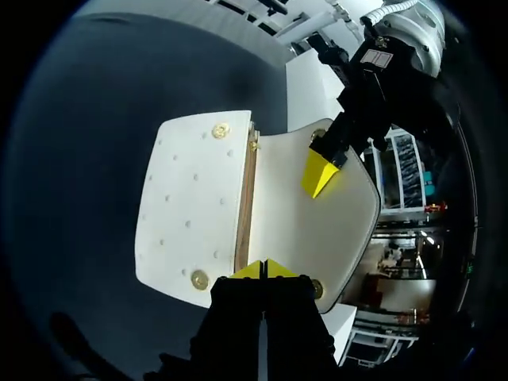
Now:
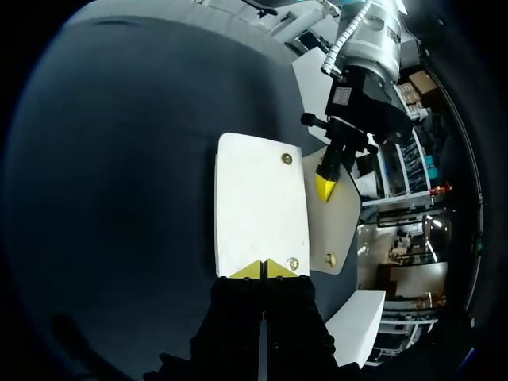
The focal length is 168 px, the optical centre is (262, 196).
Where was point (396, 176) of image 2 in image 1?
[393, 188]
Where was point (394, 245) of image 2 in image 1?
[385, 257]
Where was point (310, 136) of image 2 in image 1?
hidden
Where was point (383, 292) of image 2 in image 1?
[354, 307]
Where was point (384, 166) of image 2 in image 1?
[381, 175]
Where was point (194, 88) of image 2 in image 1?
[167, 91]
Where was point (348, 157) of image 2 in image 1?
moved
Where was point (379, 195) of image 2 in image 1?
hidden
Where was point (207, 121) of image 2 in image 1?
hidden
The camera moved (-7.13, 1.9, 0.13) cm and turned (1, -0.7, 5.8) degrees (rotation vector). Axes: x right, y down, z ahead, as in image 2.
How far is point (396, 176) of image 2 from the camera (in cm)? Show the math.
Match in image 1: (393, 188)
Lens distortion: too large to triangulate
Depth ≈ 187.3 cm
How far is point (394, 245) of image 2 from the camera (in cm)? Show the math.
Match in image 1: (385, 257)
Lens distortion: too large to triangulate
Depth ≈ 268.9 cm
